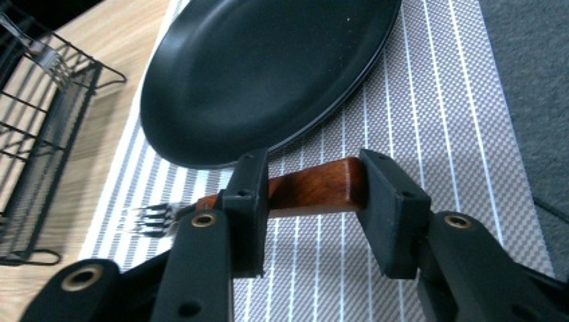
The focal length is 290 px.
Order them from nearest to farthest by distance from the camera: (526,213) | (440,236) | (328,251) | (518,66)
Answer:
(440,236), (526,213), (328,251), (518,66)

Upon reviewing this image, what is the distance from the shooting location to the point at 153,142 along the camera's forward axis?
0.207 metres

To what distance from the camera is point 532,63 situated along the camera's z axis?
754 mm

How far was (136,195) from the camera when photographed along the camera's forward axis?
0.780 ft

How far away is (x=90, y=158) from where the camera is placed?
303 millimetres

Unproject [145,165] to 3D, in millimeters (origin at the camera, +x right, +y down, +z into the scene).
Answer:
(-118, 4, 248)

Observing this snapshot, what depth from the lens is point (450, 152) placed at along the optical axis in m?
0.134

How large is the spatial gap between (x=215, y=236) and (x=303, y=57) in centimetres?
15.9

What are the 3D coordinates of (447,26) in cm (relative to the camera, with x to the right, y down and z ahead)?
(9.1, -7.5, 16.0)

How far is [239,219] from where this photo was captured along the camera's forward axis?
0.076m

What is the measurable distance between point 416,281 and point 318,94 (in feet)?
0.341

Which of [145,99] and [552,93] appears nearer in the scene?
[145,99]

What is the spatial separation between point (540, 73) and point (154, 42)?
0.900m

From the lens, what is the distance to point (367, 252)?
134 millimetres

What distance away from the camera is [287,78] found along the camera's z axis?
0.195 meters

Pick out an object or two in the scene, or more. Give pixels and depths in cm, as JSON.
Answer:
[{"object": "black plate", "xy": [267, 73], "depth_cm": 20.6}, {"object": "fork", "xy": [282, 191], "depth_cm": 11.1}, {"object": "striped mat", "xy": [430, 101], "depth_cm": 14.8}]

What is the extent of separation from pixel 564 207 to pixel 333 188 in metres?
0.786

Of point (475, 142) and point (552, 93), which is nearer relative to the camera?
point (475, 142)
